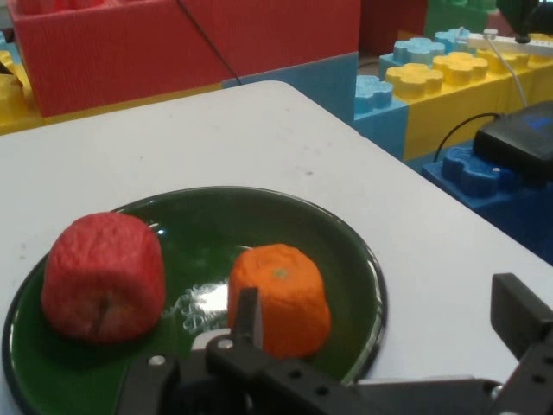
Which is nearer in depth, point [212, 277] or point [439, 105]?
point [212, 277]
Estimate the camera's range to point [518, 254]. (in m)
0.389
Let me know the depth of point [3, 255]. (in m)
0.402
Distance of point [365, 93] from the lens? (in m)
1.167
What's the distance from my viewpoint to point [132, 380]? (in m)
0.119
